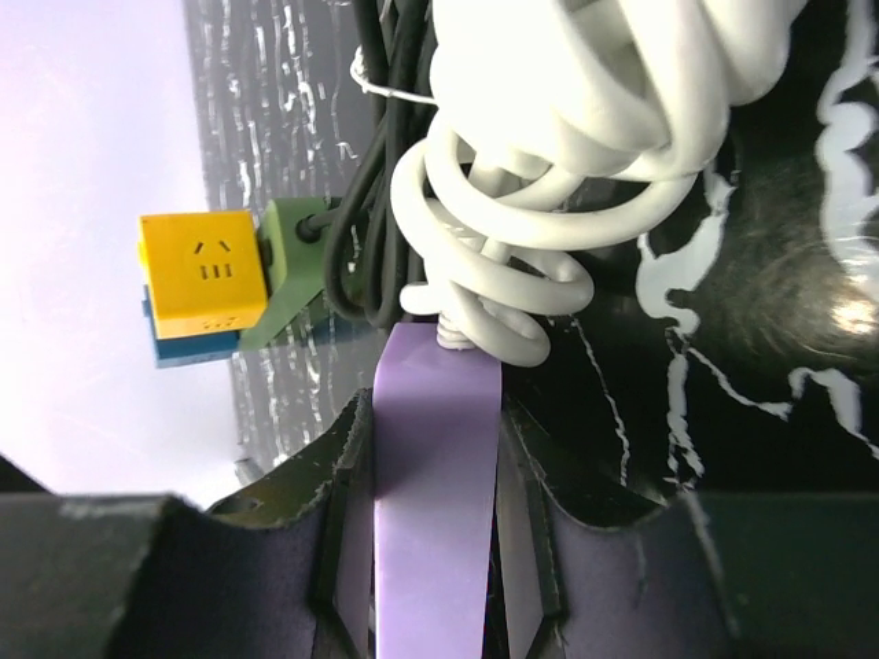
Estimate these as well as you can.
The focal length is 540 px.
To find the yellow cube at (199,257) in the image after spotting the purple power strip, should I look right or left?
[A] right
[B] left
B

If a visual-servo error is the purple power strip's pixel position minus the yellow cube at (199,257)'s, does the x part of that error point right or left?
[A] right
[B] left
A

